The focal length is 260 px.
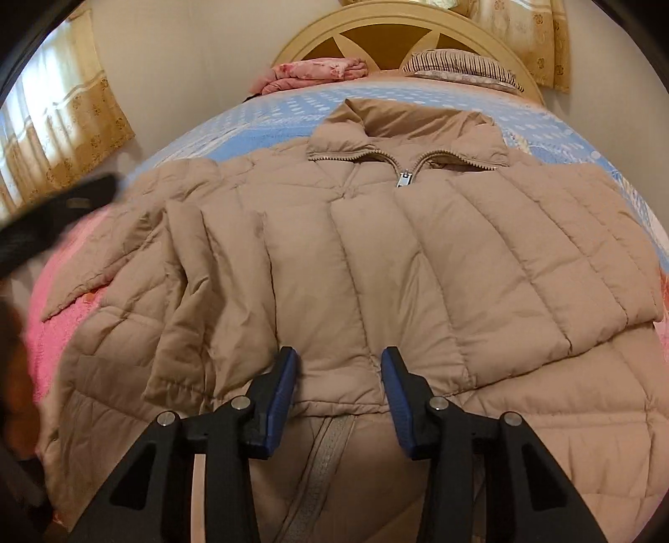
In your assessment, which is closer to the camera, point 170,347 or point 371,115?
point 170,347

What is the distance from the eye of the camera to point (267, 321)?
0.125 meters

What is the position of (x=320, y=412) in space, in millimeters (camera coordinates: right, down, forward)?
(-8, 53, 101)

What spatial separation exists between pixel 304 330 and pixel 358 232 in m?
0.077

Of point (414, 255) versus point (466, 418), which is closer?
point (466, 418)

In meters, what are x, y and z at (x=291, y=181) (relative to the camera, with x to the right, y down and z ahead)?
(-0.048, -0.110, 0.249)

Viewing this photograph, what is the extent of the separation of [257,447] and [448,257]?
13.6 cm

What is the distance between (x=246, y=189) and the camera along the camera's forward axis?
0.802ft

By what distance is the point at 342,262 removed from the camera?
15.1 cm

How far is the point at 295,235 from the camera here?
0.549 ft

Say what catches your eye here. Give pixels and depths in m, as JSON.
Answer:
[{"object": "beige quilted puffer jacket", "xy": [376, 259], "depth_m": 0.150}]

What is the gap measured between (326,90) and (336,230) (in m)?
0.857

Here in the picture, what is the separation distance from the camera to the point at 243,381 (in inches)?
4.15

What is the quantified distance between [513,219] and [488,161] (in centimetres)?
12.0

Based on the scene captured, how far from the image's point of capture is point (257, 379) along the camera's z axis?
8.7 centimetres

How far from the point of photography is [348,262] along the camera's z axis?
0.151 m

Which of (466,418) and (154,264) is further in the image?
(154,264)

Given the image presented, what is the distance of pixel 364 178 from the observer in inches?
9.65
